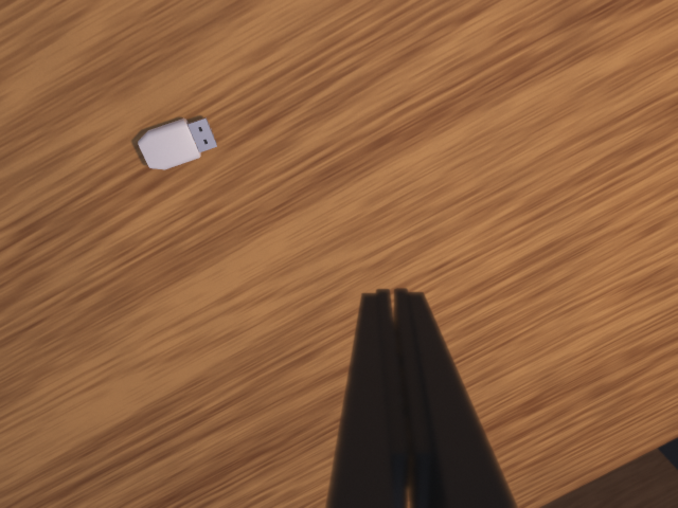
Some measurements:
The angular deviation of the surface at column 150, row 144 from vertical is 83 degrees.
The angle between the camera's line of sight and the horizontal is 61 degrees.
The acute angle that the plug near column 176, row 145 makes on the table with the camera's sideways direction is 17 degrees.
